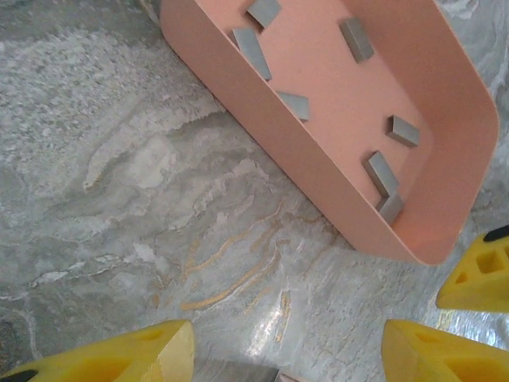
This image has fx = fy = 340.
[request] Would a 20cm advance of the TCP along its approach vector fall short of the staples seen at x=254, y=52? Write 1 for yes and 0 for no.
[reply] 0
[request] With depth held fixed, what translation aligns the gripper with the staples seen at x=254, y=52? I need it in centimeters. Round it.
[reply] Left by 2cm, up by 7cm.
